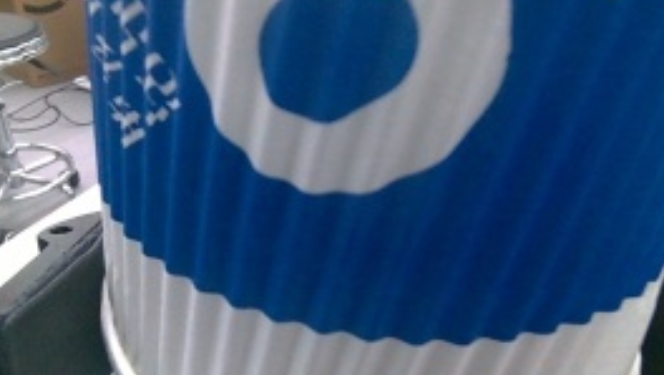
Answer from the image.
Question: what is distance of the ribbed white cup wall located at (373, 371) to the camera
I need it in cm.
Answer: 5 cm

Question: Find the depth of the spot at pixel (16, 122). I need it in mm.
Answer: 1979 mm

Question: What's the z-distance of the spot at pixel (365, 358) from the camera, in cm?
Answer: 5 cm

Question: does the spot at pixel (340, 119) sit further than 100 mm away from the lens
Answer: no

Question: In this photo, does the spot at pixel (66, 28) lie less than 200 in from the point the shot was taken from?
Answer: yes

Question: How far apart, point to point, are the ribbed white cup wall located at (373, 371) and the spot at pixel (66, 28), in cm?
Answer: 260 cm

